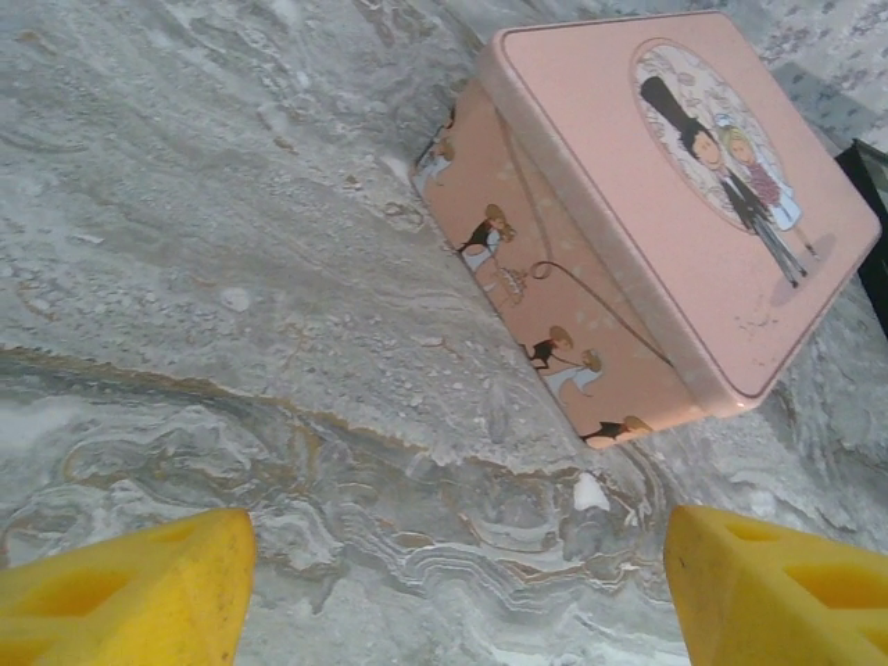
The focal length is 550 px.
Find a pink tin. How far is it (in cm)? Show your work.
Pixel: (655, 222)
Opposite edges: (527, 29), (770, 389)
Size in the image = √((770 - 527)² + (389 - 29)²) = 434 px
Real size ≈ 17.6 cm
Depth = focal length · real size / size in the image = 550 · 17.6 / 434 = 22.3 cm
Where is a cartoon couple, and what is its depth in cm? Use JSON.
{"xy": [766, 208], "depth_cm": 27.0}
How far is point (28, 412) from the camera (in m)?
0.165
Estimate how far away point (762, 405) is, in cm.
35.4
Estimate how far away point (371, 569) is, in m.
0.196
